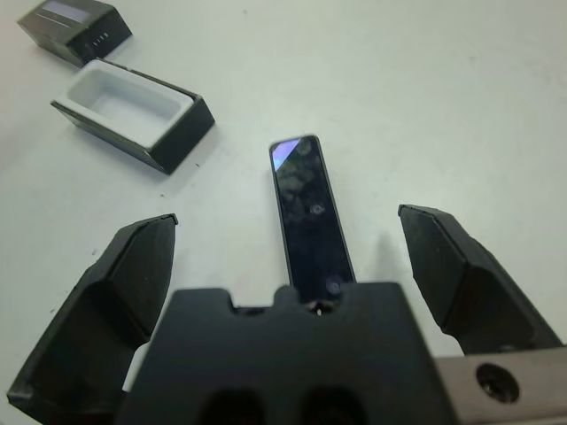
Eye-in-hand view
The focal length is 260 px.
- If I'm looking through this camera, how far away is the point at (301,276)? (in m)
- 0.113 metres
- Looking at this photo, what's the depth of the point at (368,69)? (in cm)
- 17.7 centimetres
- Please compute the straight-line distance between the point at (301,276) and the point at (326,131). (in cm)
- 9.4 centimetres
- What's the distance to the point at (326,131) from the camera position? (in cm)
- 16.0 centimetres
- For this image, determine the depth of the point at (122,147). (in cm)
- 17.1 centimetres
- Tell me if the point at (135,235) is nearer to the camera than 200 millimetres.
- yes
